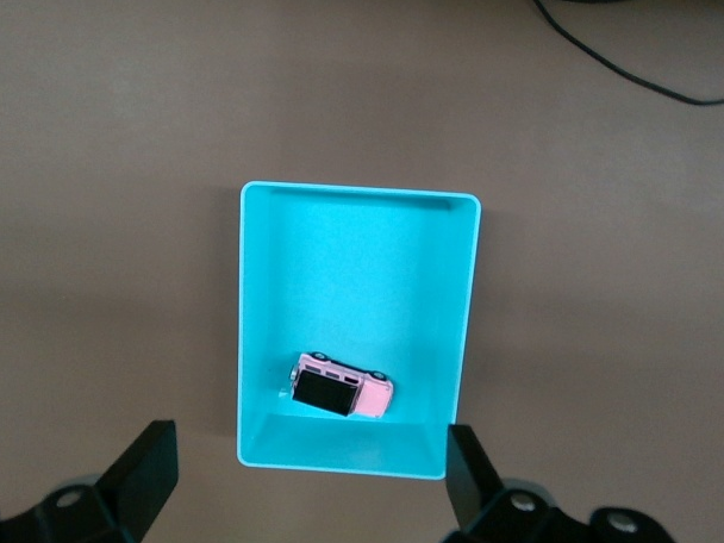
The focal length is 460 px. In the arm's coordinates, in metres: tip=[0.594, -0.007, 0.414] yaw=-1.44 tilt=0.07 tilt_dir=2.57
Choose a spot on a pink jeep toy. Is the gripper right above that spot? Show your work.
Pink jeep toy: at (334, 386)
Spot straight below the gripper: (347, 259)
Offset right in the picture ≈ -0.017 m
Offset up in the picture ≈ -0.146 m
Picture right, in the arm's axes = (cos(yaw), sin(yaw)) = (cos(-1.44), sin(-1.44)) = (0.130, -0.991)
Picture up, in the arm's axes = (-sin(yaw), cos(yaw)) = (0.991, 0.130)
Move = offset right × picture right + offset up × picture up = -0.017 × (0.130, -0.991) + (-0.146) × (0.991, 0.130) = (-0.147, -0.002) m
Goal = tip + move = (0.594, -0.007) + (-0.147, -0.002) = (0.447, -0.009) m
Distance to move = √((-0.147)² + (-0.002)²) = 0.147 m
Lined up (within 0.02 m)? 0.147 ≥ 0.02, so no
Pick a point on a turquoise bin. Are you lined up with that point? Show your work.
Turquoise bin: at (357, 273)
Spot straight below the gripper: (347, 259)
Offset right in the picture ≈ 0.012 m
Offset up in the picture ≈ -0.017 m
Picture right, in the arm's axes = (cos(yaw), sin(yaw)) = (cos(-1.44), sin(-1.44)) = (0.130, -0.991)
Picture up, in the arm's axes = (-sin(yaw), cos(yaw)) = (0.991, 0.130)
Move = offset right × picture right + offset up × picture up = 0.012 × (0.130, -0.991) + (-0.017) × (0.991, 0.130) = (-0.015, -0.014) m
Goal = tip + move = (0.594, -0.007) + (-0.015, -0.014) = (0.579, -0.021) m
Distance to move = √((-0.015)² + (-0.014)²) = 0.021 m
Lined up (within 0.02 m)? 0.021 ≥ 0.02, so no
